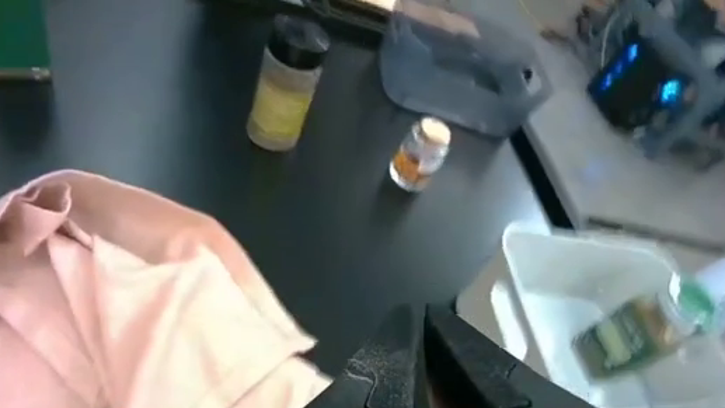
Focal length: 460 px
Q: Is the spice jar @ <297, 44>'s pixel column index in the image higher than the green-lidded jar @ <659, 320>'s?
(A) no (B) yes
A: A
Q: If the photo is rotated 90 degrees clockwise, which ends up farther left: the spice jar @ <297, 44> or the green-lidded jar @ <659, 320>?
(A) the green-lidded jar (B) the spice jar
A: A
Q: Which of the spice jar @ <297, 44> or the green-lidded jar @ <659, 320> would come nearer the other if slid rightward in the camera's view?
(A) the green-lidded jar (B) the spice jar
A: B
